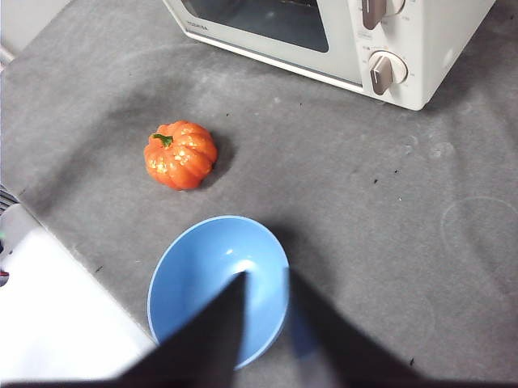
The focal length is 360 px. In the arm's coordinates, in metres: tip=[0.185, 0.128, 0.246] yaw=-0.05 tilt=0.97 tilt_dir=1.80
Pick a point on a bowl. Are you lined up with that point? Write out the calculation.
Bowl: pixel (214, 276)
Where the gripper would land, going straight down: (363, 362)
Offset right in the picture ~ -0.137 m
Offset up in the picture ~ 0.084 m
Picture right, in the arm's axes = (cos(yaw), sin(yaw)) = (cos(-0.05), sin(-0.05)) = (0.999, -0.050)
Picture up, in the arm's axes = (-sin(yaw), cos(yaw)) = (0.050, 0.999)
Move = offset right * picture right + offset up * picture up = -0.137 * (0.999, -0.050) + 0.084 * (0.050, 0.999) = (-0.133, 0.091) m
Goal = tip + move = (0.185, 0.128) + (-0.133, 0.091) = (0.052, 0.219) m
Distance to move = sqrt((-0.133)**2 + 0.091**2) = 0.161 m
Lined up (within 0.02 m)? 0.161 >= 0.02, so no
